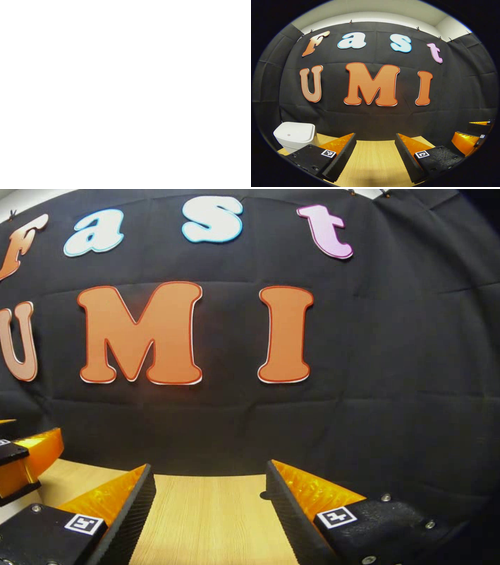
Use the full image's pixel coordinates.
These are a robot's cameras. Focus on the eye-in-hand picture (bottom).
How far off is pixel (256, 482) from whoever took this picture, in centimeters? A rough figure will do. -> 67
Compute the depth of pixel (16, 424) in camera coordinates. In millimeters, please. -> 479
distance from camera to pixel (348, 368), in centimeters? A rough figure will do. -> 66
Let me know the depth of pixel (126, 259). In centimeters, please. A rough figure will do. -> 49
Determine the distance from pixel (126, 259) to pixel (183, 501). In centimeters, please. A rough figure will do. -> 81
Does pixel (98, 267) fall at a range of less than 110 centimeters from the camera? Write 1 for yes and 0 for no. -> 1
